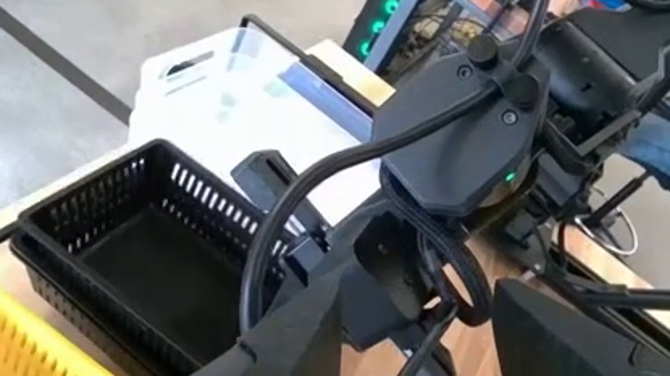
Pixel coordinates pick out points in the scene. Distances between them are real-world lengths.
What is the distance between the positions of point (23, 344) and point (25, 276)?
0.099 metres

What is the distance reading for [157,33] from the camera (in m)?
2.111

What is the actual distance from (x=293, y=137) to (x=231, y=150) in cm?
6.5

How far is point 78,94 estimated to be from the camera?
172.2 centimetres

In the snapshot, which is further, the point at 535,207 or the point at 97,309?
the point at 535,207

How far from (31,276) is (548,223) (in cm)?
65.0

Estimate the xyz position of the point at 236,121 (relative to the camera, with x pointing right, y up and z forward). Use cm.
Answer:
(-9.5, 6.5, 52.8)

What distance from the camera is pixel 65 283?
36.1 cm

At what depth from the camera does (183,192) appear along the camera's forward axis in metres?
0.454

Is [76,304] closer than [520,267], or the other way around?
[76,304]

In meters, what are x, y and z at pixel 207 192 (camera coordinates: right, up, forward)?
(-0.104, -0.004, 0.442)

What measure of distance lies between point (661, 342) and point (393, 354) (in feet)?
1.488

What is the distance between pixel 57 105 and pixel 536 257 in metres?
1.501

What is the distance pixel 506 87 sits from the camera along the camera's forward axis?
0.207m

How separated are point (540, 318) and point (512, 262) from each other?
66.0 cm

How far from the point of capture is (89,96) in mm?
1739

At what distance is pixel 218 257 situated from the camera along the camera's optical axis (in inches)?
18.55

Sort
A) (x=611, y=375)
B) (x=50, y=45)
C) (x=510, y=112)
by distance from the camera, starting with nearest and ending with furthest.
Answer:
(x=611, y=375) → (x=510, y=112) → (x=50, y=45)

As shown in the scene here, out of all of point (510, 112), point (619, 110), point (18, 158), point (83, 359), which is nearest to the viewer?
point (510, 112)

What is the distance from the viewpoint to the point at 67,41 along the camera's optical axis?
73.27 inches

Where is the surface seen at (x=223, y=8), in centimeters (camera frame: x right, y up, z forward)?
(-49.6, 80.9, 245.3)

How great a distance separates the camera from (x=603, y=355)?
68mm

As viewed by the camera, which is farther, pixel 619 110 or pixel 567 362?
pixel 619 110
